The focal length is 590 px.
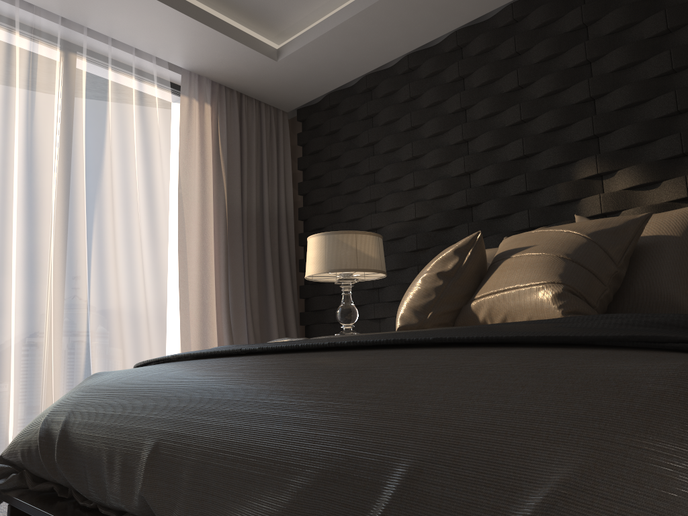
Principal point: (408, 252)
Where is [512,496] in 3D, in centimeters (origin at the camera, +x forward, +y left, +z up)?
(61, -11, -25)

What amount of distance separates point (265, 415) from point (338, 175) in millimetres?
3411

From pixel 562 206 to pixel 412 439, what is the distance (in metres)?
2.49

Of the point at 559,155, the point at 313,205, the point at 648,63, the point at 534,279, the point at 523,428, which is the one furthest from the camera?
the point at 313,205

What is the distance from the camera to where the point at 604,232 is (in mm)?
1954

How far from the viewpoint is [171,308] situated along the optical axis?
12.1ft

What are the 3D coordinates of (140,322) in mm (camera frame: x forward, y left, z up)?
(3478, 1579, -412)

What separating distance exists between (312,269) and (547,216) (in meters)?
1.29

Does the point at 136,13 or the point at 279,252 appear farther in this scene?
the point at 279,252

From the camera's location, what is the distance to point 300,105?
461cm

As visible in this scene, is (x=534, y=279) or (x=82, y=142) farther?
(x=82, y=142)

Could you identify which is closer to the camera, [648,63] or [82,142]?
[648,63]

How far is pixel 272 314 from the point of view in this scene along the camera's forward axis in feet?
13.6

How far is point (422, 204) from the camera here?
12.0ft

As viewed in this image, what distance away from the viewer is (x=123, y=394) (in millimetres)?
1363

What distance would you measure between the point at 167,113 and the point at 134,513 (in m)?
3.23

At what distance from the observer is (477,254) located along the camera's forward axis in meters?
2.10

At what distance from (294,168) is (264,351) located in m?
3.50

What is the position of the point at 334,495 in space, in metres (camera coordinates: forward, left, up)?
(0.76, 0.10, -0.32)

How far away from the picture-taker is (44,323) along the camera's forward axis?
3.00 metres

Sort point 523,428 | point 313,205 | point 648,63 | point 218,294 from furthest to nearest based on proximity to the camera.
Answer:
1. point 313,205
2. point 218,294
3. point 648,63
4. point 523,428

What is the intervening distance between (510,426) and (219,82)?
4.04 metres

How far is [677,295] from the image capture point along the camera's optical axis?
1.89m
